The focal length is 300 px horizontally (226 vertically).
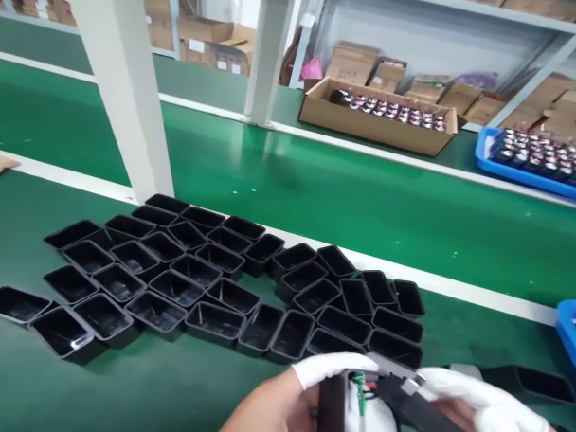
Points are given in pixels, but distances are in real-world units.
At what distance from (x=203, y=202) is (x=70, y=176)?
22.1 centimetres

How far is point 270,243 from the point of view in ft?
1.276

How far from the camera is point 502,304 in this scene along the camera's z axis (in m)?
0.440

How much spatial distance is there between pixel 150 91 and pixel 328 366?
36.1cm

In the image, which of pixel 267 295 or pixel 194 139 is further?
pixel 194 139

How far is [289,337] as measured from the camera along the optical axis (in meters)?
0.339

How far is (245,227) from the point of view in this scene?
0.405 metres

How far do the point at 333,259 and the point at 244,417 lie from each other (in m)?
0.244

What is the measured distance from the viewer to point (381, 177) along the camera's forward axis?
730 millimetres

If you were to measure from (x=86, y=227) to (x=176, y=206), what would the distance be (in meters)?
0.110

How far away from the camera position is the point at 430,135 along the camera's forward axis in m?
0.769

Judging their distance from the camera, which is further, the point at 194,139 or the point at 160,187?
the point at 194,139

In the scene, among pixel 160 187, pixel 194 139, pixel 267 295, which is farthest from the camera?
pixel 194 139

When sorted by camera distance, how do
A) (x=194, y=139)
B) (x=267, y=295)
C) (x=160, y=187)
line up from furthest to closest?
1. (x=194, y=139)
2. (x=160, y=187)
3. (x=267, y=295)

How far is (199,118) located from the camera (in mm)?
740

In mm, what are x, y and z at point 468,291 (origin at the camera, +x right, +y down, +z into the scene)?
(268, 148, 444)

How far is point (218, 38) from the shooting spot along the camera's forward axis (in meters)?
2.599

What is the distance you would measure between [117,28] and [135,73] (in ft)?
0.146

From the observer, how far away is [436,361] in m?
0.356

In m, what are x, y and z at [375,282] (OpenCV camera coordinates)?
(0.110, 0.111, 0.374)

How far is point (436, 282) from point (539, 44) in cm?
343.2

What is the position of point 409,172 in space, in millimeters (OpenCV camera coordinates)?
(312, -147, 768)
